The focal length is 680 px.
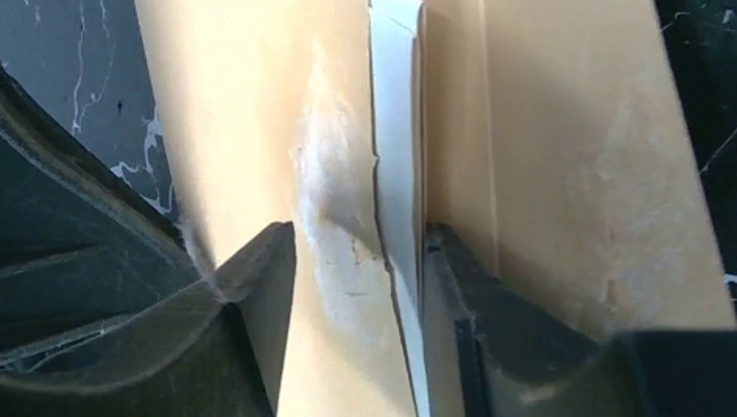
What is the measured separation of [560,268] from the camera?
136 millimetres

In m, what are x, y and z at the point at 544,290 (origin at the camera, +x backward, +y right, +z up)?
(-0.140, 0.037, -0.017)

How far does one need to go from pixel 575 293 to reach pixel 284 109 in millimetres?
82

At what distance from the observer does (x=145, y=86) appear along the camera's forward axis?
20.7 cm

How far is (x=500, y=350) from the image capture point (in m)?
0.08

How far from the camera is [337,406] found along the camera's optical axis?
0.19 meters

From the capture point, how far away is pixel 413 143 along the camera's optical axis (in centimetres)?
13.9

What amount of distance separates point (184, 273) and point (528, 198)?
104 mm

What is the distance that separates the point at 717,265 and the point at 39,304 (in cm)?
15.4

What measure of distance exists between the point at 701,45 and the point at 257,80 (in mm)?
106

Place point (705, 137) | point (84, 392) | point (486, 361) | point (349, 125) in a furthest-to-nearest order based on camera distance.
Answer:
point (349, 125), point (705, 137), point (486, 361), point (84, 392)

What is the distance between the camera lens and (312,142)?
0.17m

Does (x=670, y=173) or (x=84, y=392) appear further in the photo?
(x=670, y=173)

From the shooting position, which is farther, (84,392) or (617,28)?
(617,28)

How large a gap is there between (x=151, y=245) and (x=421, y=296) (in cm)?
7.8

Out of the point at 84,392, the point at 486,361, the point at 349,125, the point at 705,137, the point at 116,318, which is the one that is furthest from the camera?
the point at 116,318

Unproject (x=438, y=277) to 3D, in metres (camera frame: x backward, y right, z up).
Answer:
(-0.127, 0.013, -0.013)

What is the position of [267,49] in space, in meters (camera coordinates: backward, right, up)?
(-0.165, -0.025, 0.040)

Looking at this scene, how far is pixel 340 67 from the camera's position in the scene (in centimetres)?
15.1

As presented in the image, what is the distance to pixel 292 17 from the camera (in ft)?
0.51

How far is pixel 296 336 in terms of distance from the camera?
19.2 cm

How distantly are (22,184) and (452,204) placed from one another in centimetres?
9.9

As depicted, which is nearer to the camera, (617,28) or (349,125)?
(617,28)
